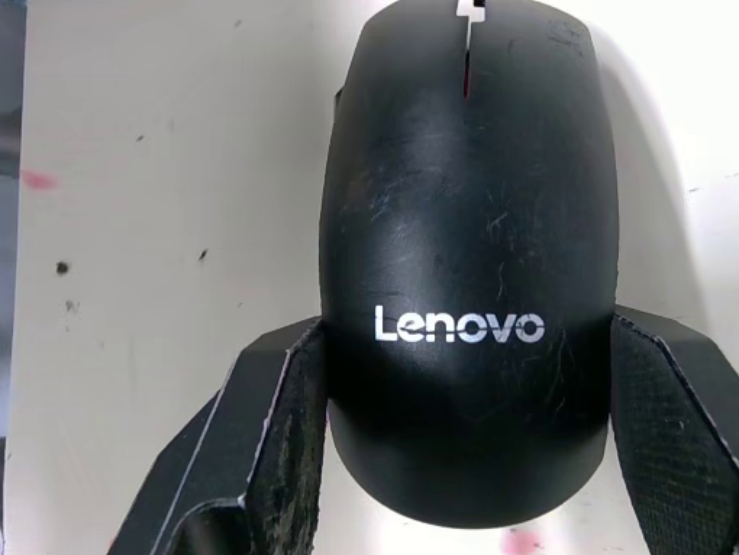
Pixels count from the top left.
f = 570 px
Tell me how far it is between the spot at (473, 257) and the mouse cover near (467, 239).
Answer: 0.1 in.
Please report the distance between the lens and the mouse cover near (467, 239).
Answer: 3.4 in.
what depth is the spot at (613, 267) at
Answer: 3.7 in.
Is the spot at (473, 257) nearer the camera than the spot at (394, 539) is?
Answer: Yes.
